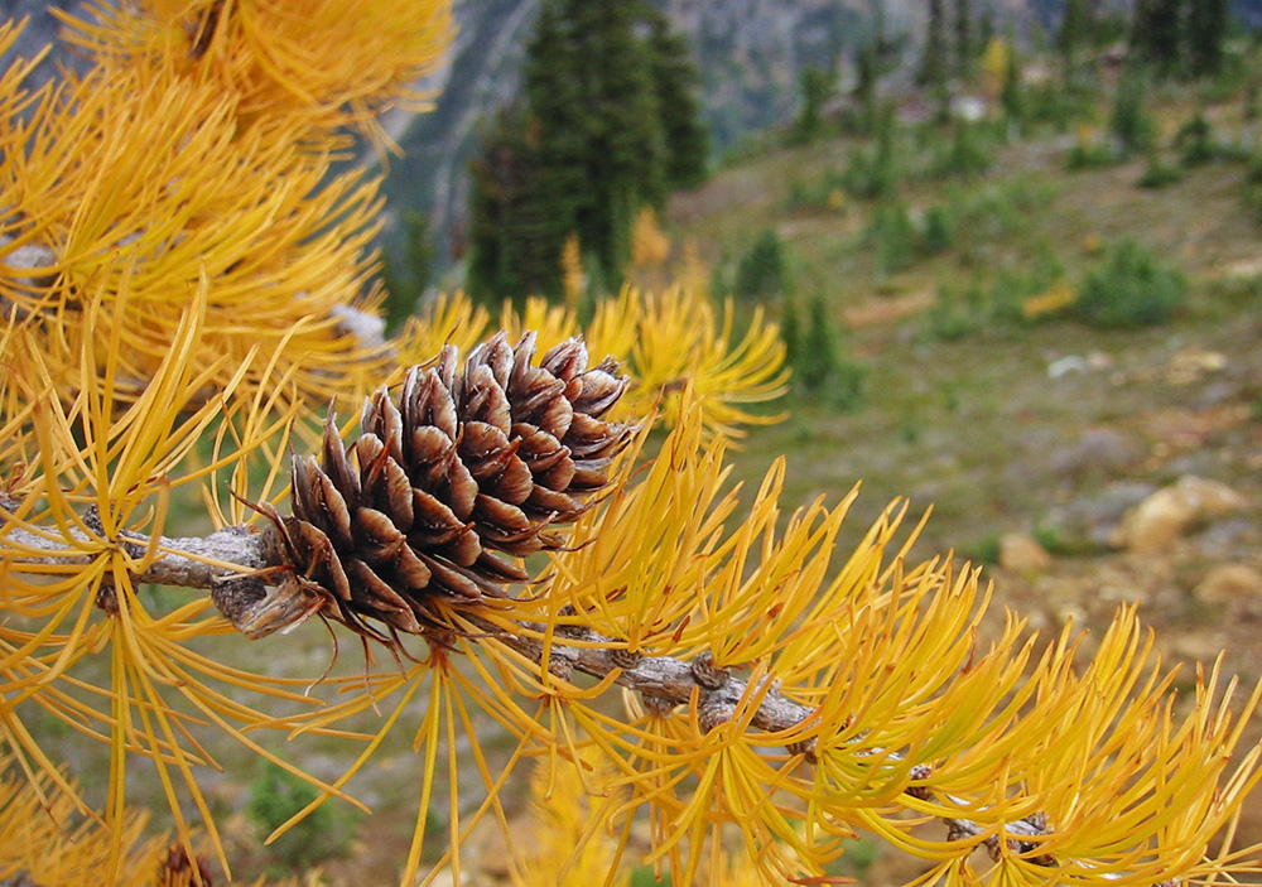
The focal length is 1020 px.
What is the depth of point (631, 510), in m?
0.110
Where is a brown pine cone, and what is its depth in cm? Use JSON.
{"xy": [449, 483], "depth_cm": 10.7}
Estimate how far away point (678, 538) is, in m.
0.109
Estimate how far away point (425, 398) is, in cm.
10.7
